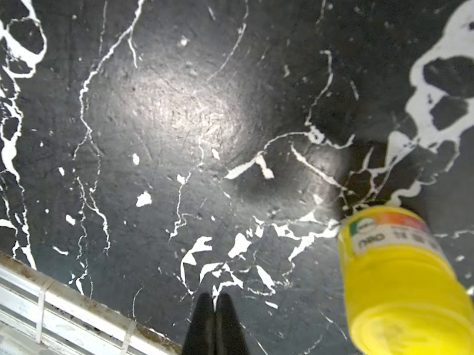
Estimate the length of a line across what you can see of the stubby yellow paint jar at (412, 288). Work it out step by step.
Real size ≈ 3.4 cm
Opposite edges: (346, 313), (454, 273)
Apparent size = √((454 - 346)² + (313 - 273)²) = 115 px
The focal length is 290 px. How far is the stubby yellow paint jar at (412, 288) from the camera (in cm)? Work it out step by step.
Depth = focal length × real size / apparent size = 290 × 3.4 / 115 = 8.6 cm
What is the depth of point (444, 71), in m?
0.088
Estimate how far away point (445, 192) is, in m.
0.102
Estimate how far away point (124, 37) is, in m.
0.109
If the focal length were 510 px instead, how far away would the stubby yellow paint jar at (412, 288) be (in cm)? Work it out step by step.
Depth = focal length × real size / apparent size = 510 × 3.4 / 115 = 15.1 cm
